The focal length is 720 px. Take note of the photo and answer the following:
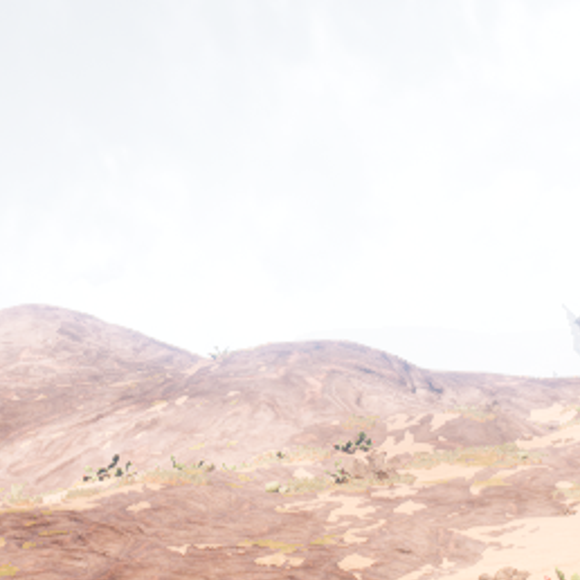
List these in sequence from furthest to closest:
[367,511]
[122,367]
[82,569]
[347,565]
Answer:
[122,367], [367,511], [347,565], [82,569]

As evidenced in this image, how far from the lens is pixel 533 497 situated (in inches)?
531

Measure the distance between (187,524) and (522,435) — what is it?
12.0m

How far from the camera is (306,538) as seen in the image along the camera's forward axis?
36.8 feet

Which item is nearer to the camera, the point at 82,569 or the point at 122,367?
the point at 82,569

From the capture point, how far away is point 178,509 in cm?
1186

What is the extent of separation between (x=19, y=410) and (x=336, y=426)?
484 inches

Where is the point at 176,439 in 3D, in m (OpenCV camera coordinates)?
(-3.38, 4.33, 22.02)

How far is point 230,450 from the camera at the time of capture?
67.7ft

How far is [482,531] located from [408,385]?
69.8 ft

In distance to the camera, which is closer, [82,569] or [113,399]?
[82,569]

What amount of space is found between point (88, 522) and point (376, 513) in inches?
183

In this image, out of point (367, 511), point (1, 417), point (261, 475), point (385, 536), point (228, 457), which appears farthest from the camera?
point (1, 417)

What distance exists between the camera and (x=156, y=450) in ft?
70.7

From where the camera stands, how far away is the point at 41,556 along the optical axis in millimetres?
9558

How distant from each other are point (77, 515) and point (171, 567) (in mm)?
2387

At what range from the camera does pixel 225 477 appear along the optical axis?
49.0 ft

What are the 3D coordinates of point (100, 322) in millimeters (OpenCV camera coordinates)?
(-11920, 1887, 45480)

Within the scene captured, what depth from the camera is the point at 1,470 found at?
22527mm

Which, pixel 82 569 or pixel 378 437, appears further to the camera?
pixel 378 437

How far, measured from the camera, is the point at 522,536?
11.4 m

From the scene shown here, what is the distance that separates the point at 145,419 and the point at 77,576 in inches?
603

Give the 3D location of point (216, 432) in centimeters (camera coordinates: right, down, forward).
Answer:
(-219, 414, 2209)
